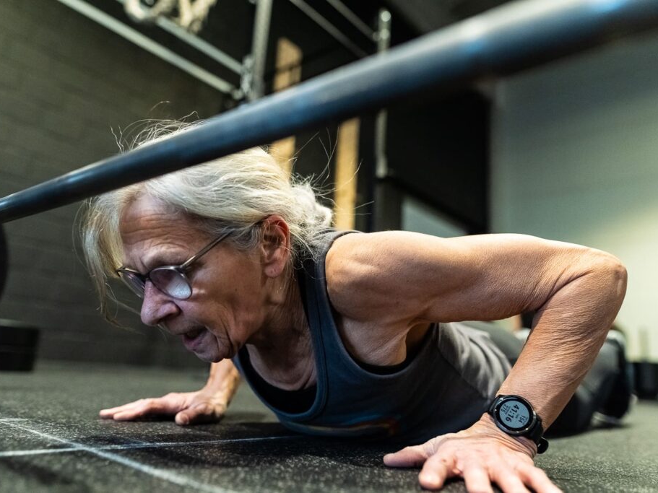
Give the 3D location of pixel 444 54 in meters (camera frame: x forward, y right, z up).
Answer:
(0.39, 0.08, 0.14)

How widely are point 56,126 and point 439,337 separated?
282 cm

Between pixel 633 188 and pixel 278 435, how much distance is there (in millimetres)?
5265

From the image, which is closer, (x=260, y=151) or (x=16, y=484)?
(x=16, y=484)

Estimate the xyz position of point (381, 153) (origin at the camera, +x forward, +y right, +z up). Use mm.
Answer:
(3827, 376, 666)

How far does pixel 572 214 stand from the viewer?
5.62m

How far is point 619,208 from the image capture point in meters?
5.35

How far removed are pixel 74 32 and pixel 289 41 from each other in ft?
4.57

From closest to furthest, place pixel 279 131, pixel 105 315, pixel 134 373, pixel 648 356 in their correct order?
pixel 279 131
pixel 105 315
pixel 134 373
pixel 648 356

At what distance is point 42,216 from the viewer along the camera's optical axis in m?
2.95

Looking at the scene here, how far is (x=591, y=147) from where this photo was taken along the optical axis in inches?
221

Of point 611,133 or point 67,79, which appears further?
point 611,133

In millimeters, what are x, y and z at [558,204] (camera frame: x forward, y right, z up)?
(5739, 2437, 445)

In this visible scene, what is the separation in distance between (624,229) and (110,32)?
4.84 m

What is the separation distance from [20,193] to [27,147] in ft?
8.26

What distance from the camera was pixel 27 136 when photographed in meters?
2.91

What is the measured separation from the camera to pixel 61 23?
298 cm

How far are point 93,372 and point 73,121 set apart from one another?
1498 millimetres

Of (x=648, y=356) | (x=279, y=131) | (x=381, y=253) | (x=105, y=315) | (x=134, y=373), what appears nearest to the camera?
(x=279, y=131)

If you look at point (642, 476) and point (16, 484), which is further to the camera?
point (642, 476)

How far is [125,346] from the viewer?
3.34 m

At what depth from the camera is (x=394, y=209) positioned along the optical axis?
497 centimetres

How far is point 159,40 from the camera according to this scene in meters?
3.45
